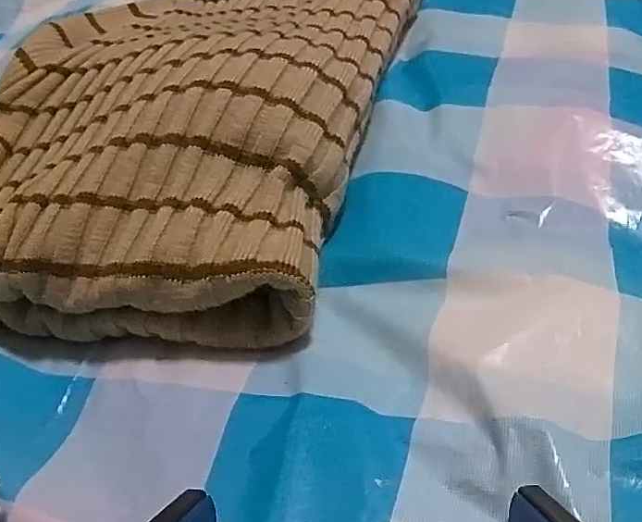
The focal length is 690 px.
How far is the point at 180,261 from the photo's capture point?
8.26 inches

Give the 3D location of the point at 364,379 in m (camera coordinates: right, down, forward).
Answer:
(0.013, 0.034, 0.197)

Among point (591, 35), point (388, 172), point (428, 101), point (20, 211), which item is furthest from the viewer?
point (591, 35)

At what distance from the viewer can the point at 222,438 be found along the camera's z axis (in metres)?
0.193

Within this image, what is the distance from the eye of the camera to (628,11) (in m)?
0.375

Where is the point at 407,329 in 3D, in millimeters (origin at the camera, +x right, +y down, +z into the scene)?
(26, 21, 210)

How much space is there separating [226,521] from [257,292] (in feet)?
0.234

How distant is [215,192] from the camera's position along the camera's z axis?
228 mm

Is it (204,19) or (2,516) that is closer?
(2,516)

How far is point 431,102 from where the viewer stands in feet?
1.018

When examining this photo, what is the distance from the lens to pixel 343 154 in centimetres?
25.8

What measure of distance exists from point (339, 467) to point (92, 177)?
0.135 metres

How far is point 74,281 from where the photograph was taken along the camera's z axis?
0.222 m

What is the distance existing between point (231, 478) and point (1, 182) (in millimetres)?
167

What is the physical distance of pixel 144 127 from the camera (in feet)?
0.802

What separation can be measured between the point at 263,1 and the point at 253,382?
0.247 metres

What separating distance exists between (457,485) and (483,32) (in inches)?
10.90

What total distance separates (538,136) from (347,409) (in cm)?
15.6

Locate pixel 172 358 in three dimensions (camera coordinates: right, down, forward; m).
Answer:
(-0.048, 0.031, 0.220)

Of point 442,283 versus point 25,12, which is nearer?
point 442,283

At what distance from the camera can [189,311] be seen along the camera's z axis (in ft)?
0.698

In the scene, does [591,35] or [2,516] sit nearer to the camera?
[2,516]

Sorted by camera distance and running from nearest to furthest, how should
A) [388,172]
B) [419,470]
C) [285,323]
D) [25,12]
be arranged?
[419,470] < [285,323] < [388,172] < [25,12]
